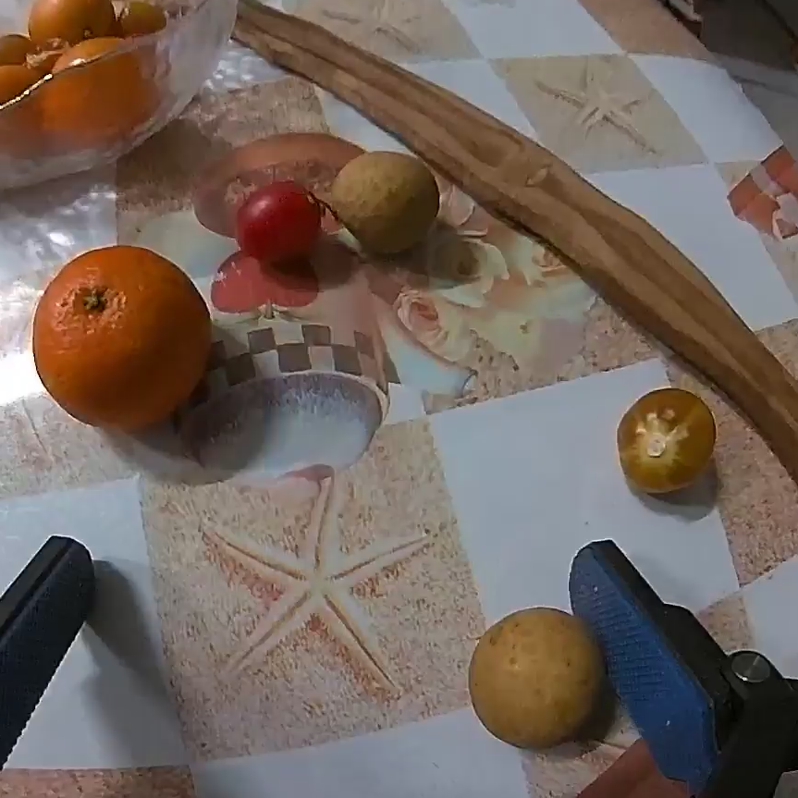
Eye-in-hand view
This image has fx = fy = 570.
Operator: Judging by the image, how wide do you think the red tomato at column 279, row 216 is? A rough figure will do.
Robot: 20 millimeters
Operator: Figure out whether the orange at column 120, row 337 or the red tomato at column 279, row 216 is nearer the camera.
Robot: the orange
